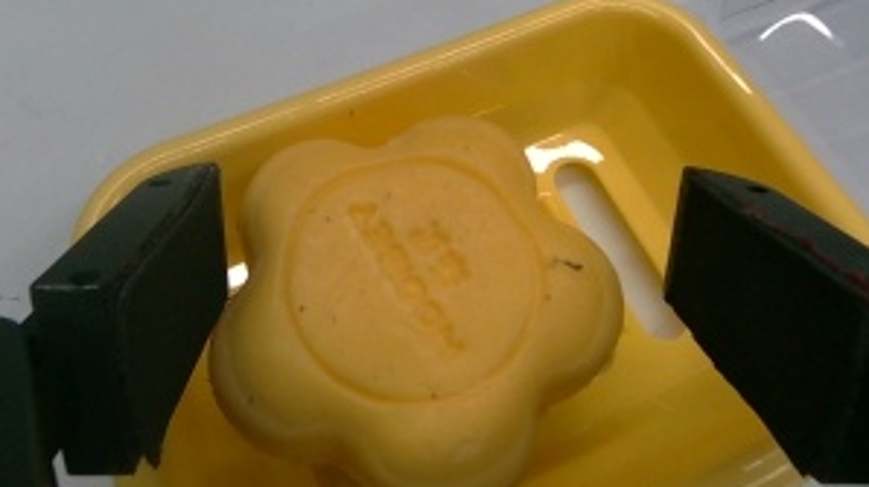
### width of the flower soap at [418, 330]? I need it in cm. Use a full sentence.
Width-wise, the flower soap at [418, 330] comes in at 5.6 centimetres.

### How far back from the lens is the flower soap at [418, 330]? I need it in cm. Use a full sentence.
Measured from the camera, the flower soap at [418, 330] is 9.0 centimetres away.

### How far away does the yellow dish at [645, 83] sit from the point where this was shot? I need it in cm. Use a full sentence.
The yellow dish at [645, 83] has a depth from the camera of 13.6 centimetres.

